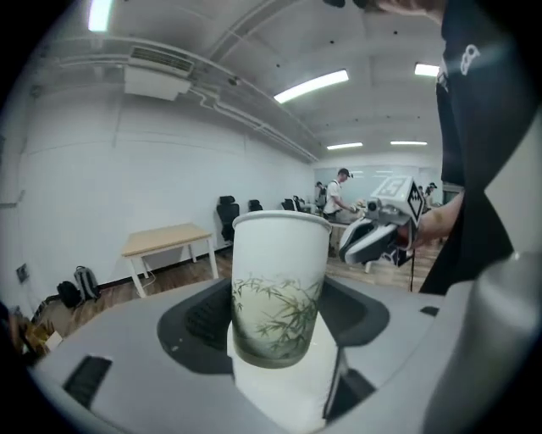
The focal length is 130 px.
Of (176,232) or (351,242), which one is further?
(176,232)

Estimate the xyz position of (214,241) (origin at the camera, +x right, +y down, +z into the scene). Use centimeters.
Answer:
(-124.2, 50.7, 250.4)

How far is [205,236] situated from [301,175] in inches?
187.85

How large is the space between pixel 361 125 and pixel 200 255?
6218mm

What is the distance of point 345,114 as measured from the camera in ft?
10.24

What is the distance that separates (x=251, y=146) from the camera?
303.3 centimetres

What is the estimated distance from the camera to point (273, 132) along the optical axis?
2973mm

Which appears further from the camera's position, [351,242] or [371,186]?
[371,186]

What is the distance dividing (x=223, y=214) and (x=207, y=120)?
196.8 cm

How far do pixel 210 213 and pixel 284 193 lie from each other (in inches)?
104.57

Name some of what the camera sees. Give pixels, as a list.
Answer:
- white paper cup (277, 287)

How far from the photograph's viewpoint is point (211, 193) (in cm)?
238.0

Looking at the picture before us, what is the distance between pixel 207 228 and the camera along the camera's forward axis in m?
2.36

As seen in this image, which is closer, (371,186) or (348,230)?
(348,230)

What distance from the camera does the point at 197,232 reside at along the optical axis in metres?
1.50

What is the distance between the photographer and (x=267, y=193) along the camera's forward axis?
11.995ft

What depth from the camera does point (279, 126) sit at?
3.43 meters

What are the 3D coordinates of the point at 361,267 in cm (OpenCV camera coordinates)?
(156.7, 91.3, 196.3)
